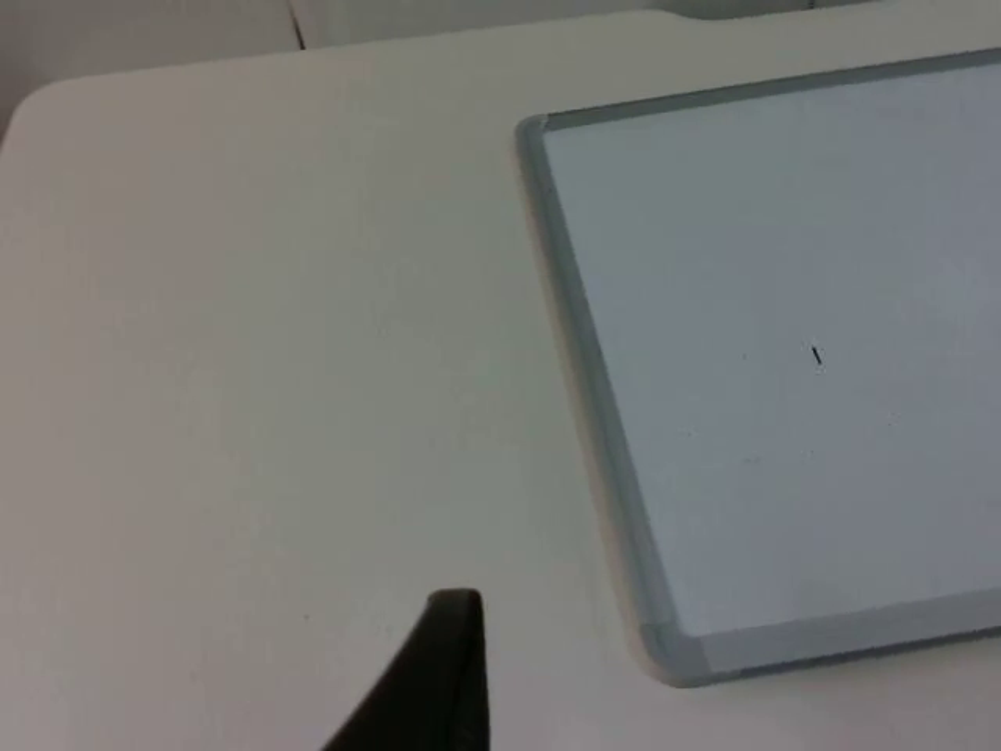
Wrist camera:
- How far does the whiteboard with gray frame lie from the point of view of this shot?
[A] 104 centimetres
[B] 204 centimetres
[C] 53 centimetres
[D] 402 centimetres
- [C] 53 centimetres
